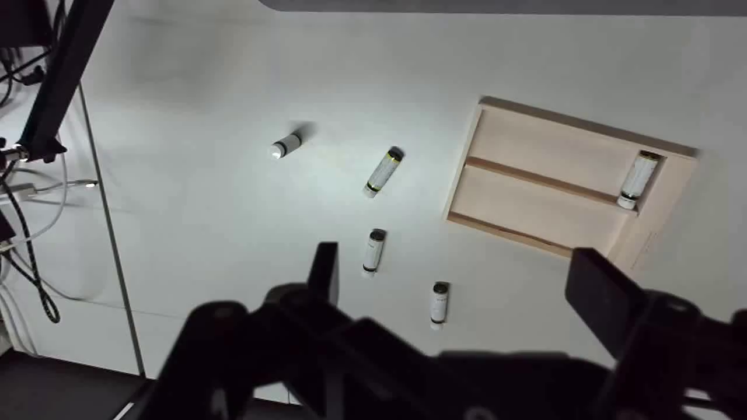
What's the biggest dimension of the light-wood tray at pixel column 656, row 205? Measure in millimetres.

287 millimetres

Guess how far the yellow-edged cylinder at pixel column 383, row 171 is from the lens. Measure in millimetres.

643 millimetres

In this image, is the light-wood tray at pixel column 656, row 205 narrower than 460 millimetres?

yes

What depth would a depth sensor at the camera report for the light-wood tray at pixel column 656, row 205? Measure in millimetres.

572 millimetres

